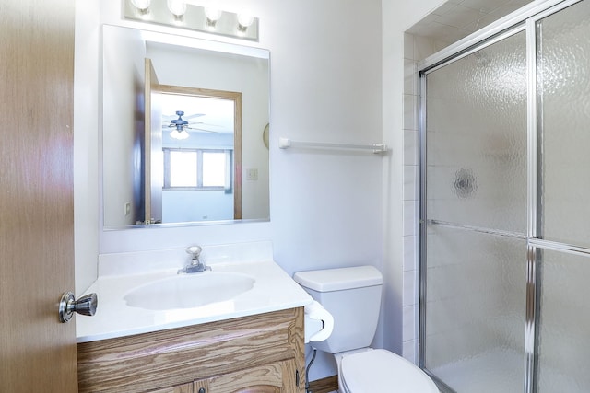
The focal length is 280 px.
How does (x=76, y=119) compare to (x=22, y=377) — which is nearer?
(x=22, y=377)

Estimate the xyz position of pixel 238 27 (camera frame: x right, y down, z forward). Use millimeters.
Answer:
(-288, -861, 1424)

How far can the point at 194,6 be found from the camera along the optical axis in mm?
1350

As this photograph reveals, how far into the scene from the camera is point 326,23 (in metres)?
1.59

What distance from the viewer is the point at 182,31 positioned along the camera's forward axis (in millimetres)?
1341

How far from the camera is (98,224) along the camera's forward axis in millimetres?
1200

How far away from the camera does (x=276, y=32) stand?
1.49m

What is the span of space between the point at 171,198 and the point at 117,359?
0.71 metres

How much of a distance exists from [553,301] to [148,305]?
1.66 meters

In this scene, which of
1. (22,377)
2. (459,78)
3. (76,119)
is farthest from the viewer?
(459,78)

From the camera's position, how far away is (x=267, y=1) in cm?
147

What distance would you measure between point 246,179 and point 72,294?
893 mm

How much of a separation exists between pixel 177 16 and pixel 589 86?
1717 mm

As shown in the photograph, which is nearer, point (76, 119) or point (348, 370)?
point (76, 119)

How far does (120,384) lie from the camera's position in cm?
79

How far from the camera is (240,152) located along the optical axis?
1.45 metres

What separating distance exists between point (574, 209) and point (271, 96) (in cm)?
140

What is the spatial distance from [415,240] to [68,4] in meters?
1.75

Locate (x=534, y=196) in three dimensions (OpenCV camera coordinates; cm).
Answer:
(98, 0, 115)

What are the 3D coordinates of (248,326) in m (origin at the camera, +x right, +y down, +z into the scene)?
(-0.15, 0.42, 0.91)

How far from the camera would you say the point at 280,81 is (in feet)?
4.91

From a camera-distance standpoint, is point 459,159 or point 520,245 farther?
point 459,159

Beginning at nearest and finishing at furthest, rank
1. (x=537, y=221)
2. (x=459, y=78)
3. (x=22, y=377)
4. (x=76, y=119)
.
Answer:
(x=22, y=377) < (x=76, y=119) < (x=537, y=221) < (x=459, y=78)
